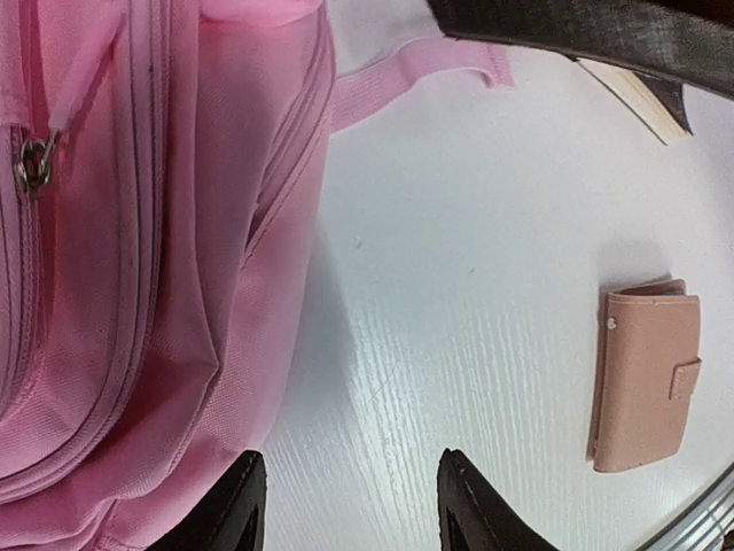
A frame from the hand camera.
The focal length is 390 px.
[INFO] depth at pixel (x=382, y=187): 0.168 m.
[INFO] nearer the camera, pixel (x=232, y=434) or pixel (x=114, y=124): Pixel (x=114, y=124).
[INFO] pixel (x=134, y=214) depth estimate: 0.116 m.
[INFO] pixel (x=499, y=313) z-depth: 0.177 m.
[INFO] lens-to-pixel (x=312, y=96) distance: 0.151 m.
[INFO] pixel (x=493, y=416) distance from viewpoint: 0.176 m.
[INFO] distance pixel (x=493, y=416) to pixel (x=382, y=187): 0.122 m.
